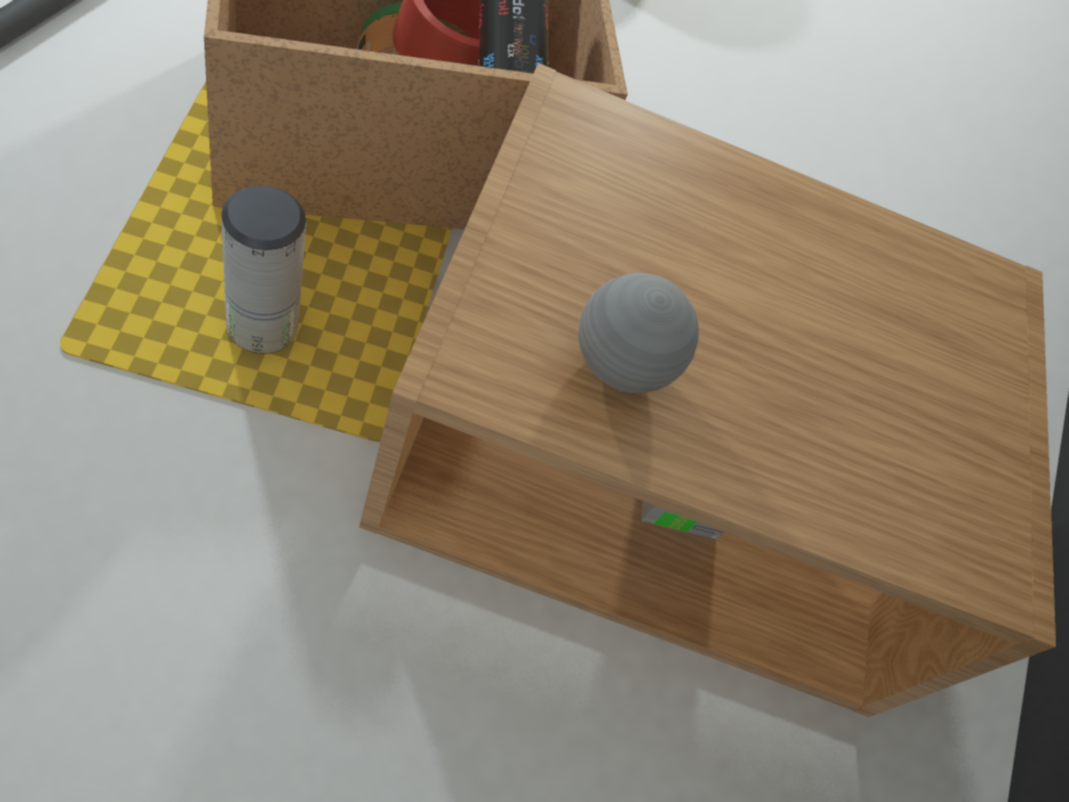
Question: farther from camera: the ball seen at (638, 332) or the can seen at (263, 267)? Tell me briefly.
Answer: The can, it's more distant.

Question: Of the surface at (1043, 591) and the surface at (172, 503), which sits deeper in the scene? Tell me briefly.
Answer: The surface at (172, 503).

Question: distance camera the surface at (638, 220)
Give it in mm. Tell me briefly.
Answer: 614 millimetres or so.

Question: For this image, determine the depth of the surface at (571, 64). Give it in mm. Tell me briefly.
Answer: I'd say 820 millimetres.

